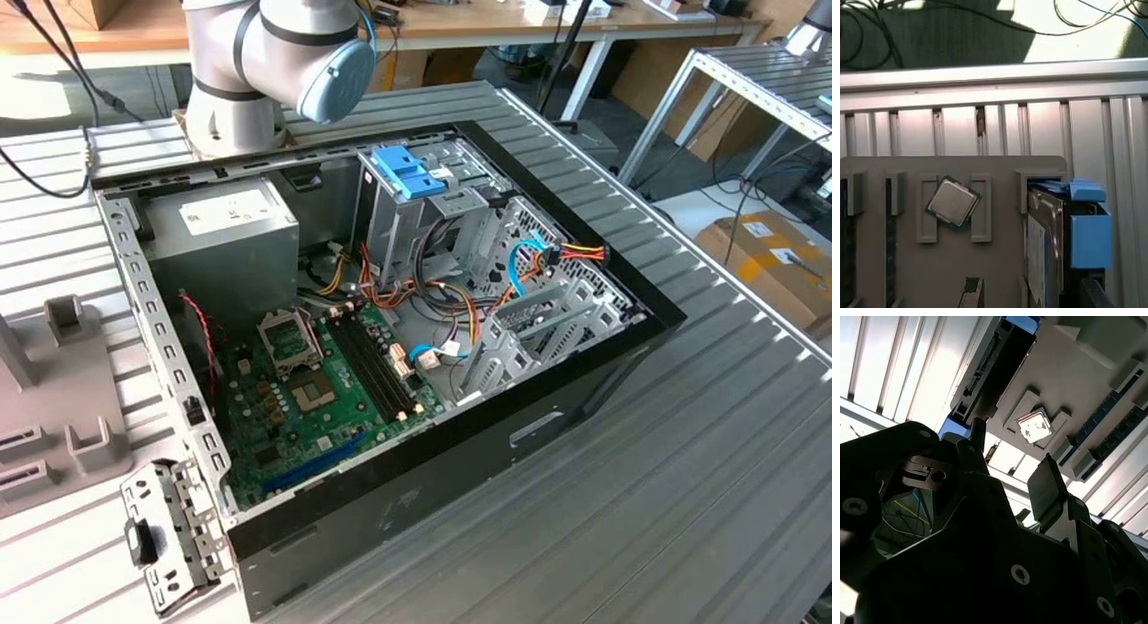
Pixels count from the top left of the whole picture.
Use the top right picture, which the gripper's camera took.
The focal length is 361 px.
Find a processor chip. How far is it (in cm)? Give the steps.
Position in the image: (953, 202)
Edges: (934, 191), (971, 214)
Span in the image = √((971 - 934)² + (214 - 191)²) = 44 px
Physical span ≈ 3.8 cm
Distance from the camera = focal length × physical span / span in the image = 361 × 3.8 / 44 = 31.2 cm
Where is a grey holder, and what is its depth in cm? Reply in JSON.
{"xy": [915, 286], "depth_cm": 31.8}
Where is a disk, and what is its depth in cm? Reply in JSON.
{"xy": [1044, 249], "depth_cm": 21.1}
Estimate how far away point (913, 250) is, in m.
0.319
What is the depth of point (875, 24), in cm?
116.2
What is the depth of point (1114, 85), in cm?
34.5
